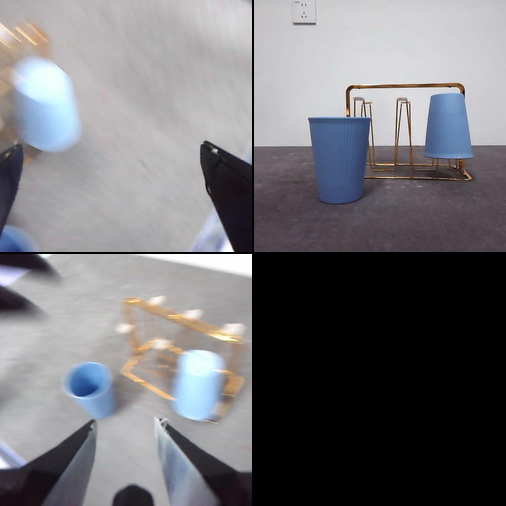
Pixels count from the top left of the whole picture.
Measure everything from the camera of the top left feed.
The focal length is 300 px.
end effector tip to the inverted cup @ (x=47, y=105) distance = 245 mm
